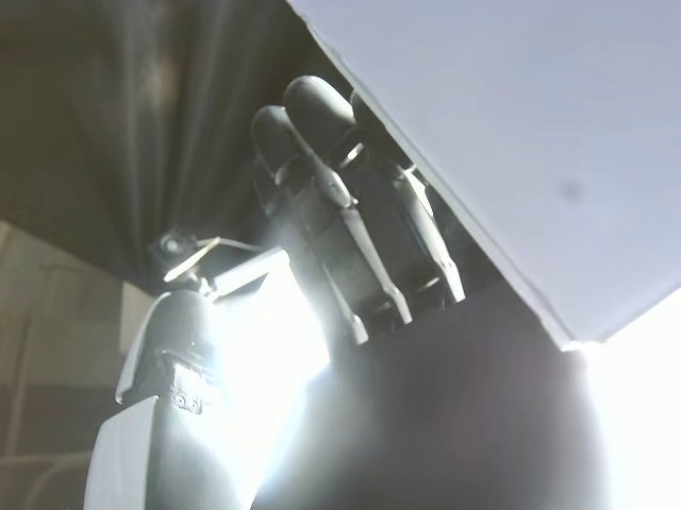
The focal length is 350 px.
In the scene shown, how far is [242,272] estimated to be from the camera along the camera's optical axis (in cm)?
52.2

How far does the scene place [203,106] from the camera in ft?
2.190

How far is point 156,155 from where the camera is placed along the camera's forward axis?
71.8 centimetres

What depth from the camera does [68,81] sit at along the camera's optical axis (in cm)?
60.8

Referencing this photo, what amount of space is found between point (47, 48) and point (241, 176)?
0.370 meters

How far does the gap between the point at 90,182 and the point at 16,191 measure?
0.498 feet

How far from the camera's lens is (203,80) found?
0.641 metres

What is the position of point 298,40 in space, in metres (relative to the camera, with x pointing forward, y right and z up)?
(0.603, -0.113, 0.399)

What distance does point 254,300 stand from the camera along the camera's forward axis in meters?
0.602

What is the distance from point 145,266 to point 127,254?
0.158 feet

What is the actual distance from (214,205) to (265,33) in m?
0.368

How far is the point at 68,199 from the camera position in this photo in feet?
2.435

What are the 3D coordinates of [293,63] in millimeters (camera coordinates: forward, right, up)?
(620, -126, 369)

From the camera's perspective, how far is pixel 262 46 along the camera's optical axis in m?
0.611

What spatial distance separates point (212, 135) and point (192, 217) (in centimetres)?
20.5

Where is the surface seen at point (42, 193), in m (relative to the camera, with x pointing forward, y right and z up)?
(0.723, -0.677, 0.163)

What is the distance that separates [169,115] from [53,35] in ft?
0.661

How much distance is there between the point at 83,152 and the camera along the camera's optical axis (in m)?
0.689
